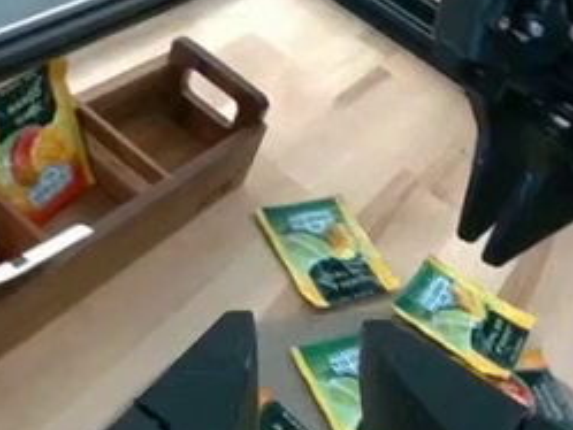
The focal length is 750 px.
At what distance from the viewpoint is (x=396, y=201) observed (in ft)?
1.662

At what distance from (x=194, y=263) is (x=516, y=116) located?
0.186m

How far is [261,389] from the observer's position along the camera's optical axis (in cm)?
36.6

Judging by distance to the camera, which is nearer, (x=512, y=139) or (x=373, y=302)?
(x=512, y=139)

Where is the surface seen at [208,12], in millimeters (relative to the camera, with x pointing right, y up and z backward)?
(-62, 158, -581)

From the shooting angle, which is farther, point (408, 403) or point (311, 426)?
point (311, 426)

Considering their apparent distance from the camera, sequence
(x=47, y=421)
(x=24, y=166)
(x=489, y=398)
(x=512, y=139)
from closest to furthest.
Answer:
(x=489, y=398)
(x=47, y=421)
(x=24, y=166)
(x=512, y=139)

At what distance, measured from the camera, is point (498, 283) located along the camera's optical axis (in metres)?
0.484

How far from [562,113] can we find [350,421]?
0.178 meters

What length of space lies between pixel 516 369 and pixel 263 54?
0.962 feet

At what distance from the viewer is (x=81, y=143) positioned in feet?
1.291

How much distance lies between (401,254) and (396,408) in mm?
388

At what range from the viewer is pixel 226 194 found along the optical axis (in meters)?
0.454

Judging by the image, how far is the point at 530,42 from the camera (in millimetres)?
317

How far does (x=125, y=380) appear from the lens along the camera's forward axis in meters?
0.346

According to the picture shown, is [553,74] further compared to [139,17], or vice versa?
[139,17]

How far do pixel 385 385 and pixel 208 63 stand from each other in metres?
0.359

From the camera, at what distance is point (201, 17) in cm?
57.5

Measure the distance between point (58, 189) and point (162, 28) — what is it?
207mm

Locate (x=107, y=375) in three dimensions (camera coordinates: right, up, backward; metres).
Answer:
(-0.084, -0.075, -0.344)

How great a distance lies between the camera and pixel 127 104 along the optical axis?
0.434 m

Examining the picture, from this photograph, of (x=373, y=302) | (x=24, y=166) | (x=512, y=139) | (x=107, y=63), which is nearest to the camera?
(x=24, y=166)

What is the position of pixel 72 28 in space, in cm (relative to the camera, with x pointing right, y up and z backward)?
(-14.1, 12.2, -48.2)
